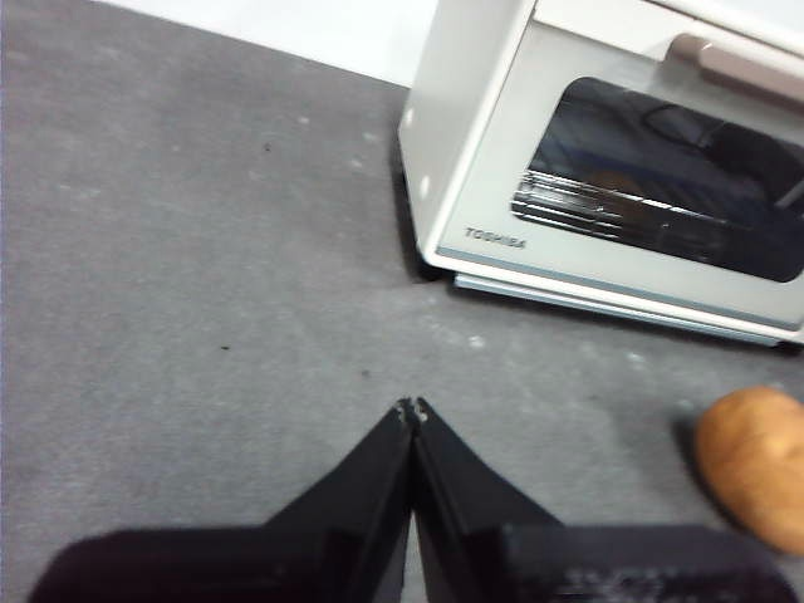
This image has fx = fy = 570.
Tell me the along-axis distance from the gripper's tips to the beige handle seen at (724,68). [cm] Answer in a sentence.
Measured along the approach axis, the fingertips are short of the beige handle seen at (724,68) by 18.7cm.
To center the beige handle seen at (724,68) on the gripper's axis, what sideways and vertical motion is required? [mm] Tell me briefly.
Move 146mm to the right and 80mm up.
